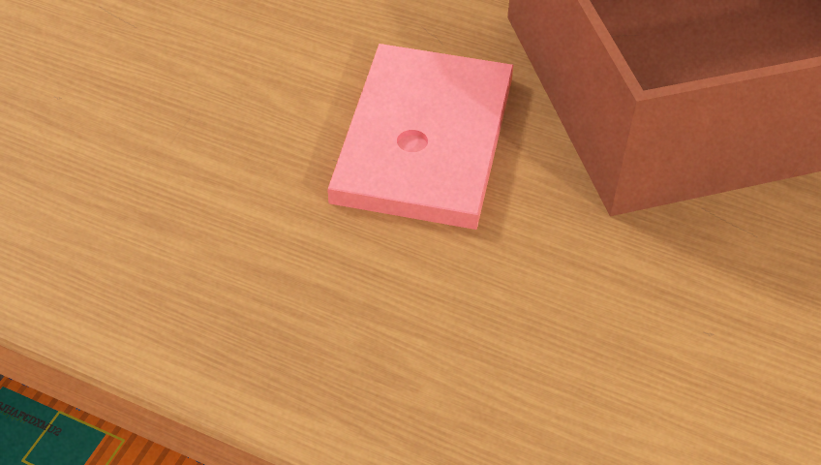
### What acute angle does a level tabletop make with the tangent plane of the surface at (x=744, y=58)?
~0°

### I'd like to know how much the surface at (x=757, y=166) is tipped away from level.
~90°

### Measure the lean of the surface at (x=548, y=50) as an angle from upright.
~0°

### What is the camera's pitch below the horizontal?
~51°

